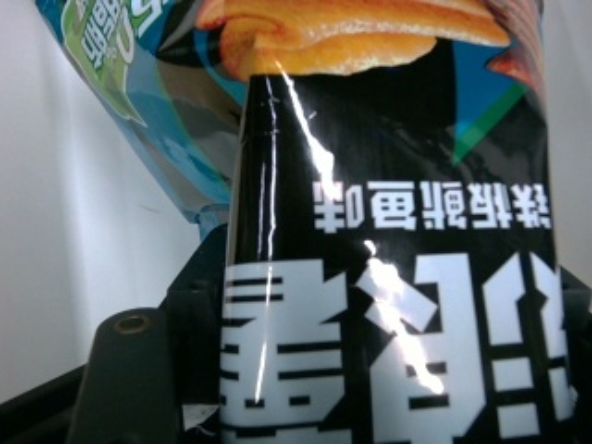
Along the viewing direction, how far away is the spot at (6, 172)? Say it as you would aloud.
thirteen centimetres

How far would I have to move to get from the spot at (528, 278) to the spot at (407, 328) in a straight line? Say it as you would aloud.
two centimetres

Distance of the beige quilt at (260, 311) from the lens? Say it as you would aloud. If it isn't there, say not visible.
not visible

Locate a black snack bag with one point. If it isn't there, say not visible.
(387, 278)

